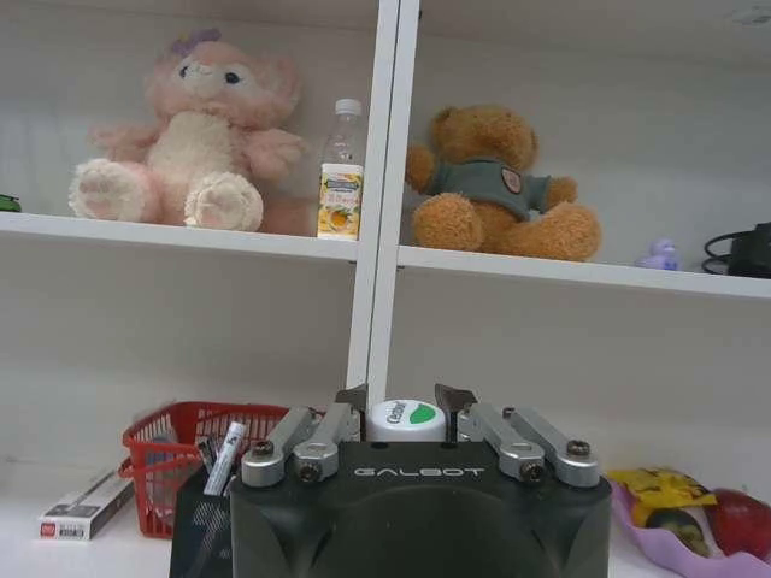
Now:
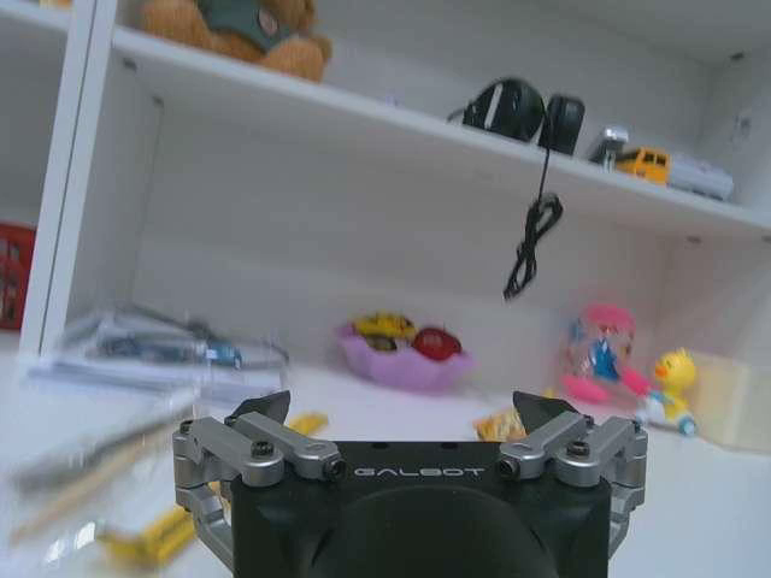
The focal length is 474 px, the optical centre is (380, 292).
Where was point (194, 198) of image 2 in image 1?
[428, 355]
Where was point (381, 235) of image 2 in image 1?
[631, 370]
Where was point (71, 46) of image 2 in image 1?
[360, 271]
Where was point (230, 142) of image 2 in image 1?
[460, 293]
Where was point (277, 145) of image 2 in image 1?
[509, 288]
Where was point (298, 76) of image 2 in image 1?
[578, 250]
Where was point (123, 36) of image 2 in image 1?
[408, 254]
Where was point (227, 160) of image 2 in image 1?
[458, 312]
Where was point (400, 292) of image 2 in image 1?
[660, 432]
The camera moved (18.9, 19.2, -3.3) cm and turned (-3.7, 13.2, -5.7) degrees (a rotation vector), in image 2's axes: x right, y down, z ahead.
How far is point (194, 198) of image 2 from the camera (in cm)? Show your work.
Match in image 1: (428, 355)
Lens distortion: small
With the camera's turn undone = (428, 355) rotated by (3.7, -13.2, 5.7) degrees = (313, 323)
Disparity in y = 323 - 198 = 125 px
Pixels from centre = 323 - 292 = 31 px
Depth = (focal length · move down - pixels from centre · move ahead) / disparity = (474 · 19.2 - 31 · (-3.3)) / 125 = (9100.8 - (-102.3)) / 125 = 9203.1 / 125 = 73.6 cm
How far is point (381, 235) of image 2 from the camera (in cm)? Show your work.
Match in image 1: (631, 370)
Lens distortion: small
With the camera's turn undone = (631, 370) rotated by (3.7, -13.2, 5.7) degrees = (496, 351)
Disparity in y = 351 - 235 = 116 px
Pixels from centre = 351 - 292 = 59 px
Depth = (focal length · move down - pixels from centre · move ahead) / disparity = (474 · 19.2 - 59 · (-3.3)) / 116 = (9100.8 - (-194.7)) / 116 = 9295.5 / 116 = 80.1 cm
